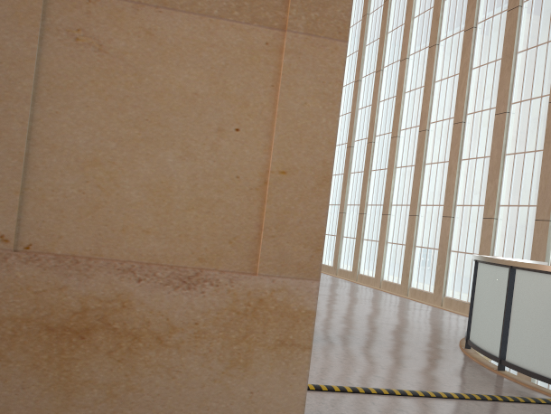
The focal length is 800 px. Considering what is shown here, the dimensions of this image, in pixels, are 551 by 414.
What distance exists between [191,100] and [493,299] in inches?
319

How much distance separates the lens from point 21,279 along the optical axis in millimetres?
6321

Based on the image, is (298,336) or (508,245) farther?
(508,245)

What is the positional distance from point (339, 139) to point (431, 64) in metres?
12.6

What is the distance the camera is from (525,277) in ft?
39.0

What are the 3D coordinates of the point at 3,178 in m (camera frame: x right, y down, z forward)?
(-2.08, -0.22, 6.29)

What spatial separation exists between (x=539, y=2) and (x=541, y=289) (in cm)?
1612

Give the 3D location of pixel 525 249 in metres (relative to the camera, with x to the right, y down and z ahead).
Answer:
(7.59, 1.27, 23.82)

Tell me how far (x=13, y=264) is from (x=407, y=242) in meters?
27.4

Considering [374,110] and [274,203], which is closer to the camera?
[274,203]

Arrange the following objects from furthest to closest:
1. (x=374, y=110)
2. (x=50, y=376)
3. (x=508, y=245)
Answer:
1. (x=374, y=110)
2. (x=508, y=245)
3. (x=50, y=376)

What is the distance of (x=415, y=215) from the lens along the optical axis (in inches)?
1268

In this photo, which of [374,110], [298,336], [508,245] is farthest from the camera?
[374,110]

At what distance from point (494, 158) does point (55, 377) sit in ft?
72.0

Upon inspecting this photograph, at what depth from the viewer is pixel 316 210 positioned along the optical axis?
683 centimetres

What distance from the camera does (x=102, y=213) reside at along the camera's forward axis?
648 centimetres

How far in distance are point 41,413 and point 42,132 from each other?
7.19 ft

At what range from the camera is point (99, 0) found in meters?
6.47

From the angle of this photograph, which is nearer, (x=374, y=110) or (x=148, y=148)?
(x=148, y=148)

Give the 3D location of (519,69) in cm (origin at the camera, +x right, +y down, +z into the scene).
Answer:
(792, -447, 2555)

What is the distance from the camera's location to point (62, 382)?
6.39 m

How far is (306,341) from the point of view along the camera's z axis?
22.4 feet

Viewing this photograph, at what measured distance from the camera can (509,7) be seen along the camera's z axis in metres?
26.4
